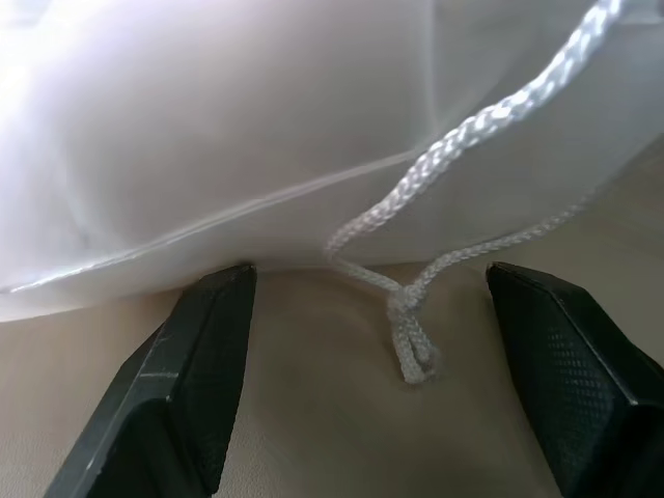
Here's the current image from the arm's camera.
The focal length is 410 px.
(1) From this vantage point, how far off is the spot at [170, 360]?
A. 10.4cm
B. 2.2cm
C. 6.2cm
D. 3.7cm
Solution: C.
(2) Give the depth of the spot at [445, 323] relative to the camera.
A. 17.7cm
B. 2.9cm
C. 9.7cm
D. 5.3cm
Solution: C.
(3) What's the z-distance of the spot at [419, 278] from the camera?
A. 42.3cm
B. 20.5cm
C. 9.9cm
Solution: C.
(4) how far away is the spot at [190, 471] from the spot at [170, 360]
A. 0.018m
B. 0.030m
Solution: A.
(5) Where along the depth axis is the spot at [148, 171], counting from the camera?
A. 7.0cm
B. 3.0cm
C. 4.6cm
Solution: A.
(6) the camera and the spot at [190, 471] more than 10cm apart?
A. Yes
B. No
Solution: B.
